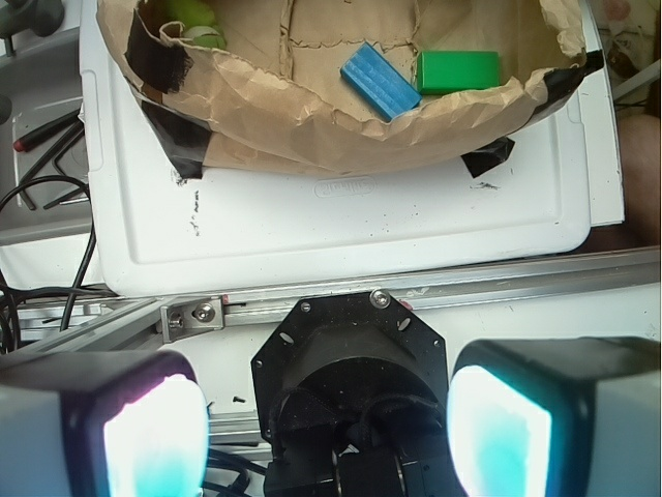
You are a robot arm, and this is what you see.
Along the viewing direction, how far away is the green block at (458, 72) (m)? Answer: 0.266 metres.
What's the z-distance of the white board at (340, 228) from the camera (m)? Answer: 0.290 metres.
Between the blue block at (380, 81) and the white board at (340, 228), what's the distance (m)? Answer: 0.123 metres.
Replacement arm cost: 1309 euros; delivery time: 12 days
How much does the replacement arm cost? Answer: 1309 euros
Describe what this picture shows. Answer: A robot's camera looks down past two glowing gripper fingers at a white plastic surface, with an open brown paper bag holding a few colourful items at the top and metal rails below.
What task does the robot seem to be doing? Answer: Probably picking or placing objects in a bag
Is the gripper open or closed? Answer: Open
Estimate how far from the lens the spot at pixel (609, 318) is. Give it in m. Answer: 0.278 metres.
